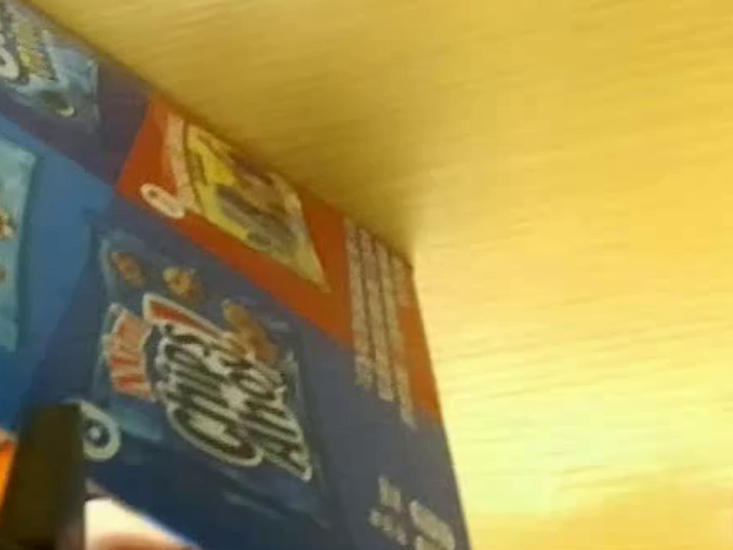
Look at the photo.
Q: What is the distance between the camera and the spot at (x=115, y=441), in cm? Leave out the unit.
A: 22.9
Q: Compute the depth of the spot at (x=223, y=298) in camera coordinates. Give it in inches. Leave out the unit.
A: 12.3
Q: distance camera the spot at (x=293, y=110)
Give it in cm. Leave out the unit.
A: 42.9
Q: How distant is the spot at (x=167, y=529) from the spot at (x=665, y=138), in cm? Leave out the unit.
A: 27.3
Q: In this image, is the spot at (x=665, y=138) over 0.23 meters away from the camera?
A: yes
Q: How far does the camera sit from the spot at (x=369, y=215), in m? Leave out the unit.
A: 0.446
